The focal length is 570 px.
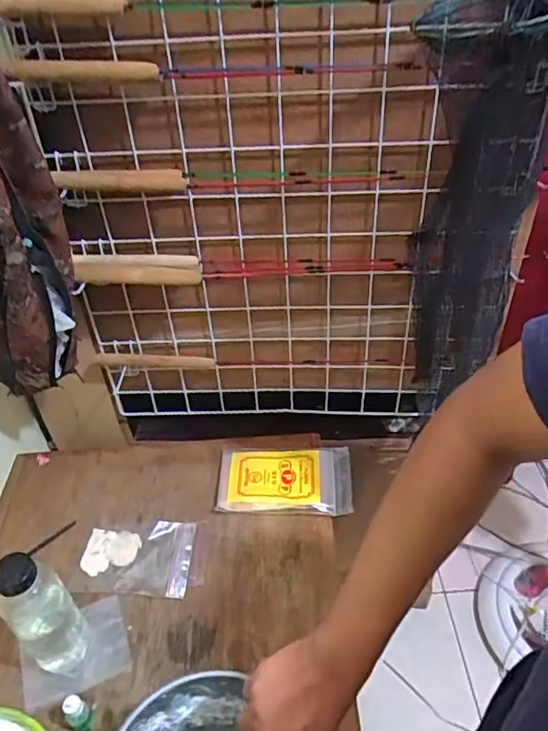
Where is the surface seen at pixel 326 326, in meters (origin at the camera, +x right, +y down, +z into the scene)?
(0.078, -0.059, 0.852)

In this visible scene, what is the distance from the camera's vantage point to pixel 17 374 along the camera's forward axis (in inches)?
28.78

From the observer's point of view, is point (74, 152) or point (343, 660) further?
point (74, 152)

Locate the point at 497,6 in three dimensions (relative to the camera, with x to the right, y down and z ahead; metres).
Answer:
(0.220, -0.354, 0.559)

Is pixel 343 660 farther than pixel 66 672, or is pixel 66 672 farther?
pixel 66 672

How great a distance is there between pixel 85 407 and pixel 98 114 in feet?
1.588

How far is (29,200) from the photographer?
607 mm

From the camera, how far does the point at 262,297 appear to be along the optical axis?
81.7cm

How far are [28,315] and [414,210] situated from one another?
1.583 ft

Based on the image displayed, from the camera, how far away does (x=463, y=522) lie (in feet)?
1.449

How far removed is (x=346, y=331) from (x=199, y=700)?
51.6 centimetres

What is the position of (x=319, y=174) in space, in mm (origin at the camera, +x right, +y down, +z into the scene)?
(56, -233, 693)

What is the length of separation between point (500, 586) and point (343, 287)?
1.016m

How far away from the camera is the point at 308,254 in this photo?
76.7 centimetres

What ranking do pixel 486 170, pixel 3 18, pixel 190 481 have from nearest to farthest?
pixel 3 18 → pixel 486 170 → pixel 190 481

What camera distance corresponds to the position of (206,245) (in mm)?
771

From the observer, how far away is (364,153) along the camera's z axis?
2.209ft

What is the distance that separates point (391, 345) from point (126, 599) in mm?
512

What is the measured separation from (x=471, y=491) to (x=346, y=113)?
46.6 centimetres

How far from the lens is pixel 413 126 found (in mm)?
672

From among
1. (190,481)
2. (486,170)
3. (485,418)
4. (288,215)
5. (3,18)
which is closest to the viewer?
(485,418)

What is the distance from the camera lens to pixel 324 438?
101.4 centimetres

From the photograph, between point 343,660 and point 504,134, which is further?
point 504,134
